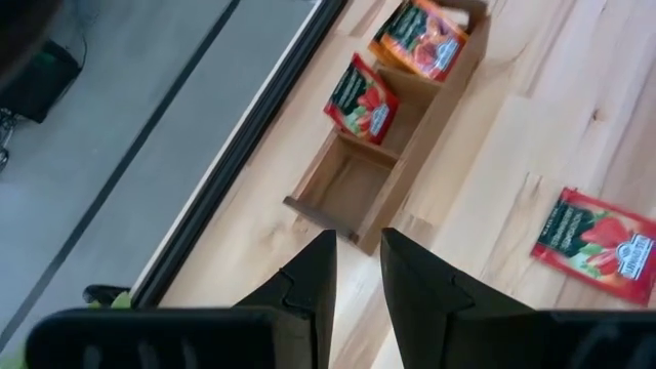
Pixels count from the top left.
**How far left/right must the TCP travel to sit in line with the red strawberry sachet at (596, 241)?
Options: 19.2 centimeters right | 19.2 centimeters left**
19.2 centimeters right

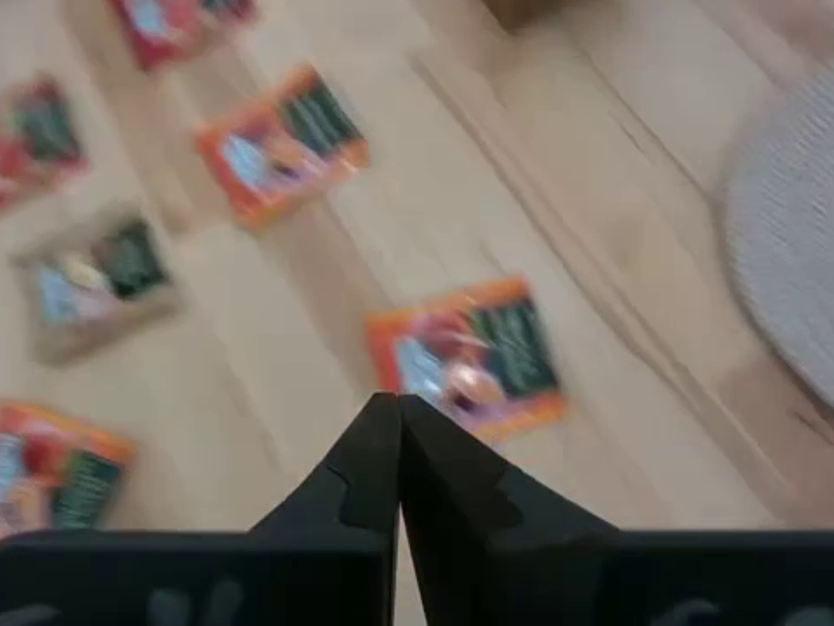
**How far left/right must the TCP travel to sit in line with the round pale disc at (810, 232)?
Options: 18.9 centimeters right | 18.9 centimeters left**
18.9 centimeters right

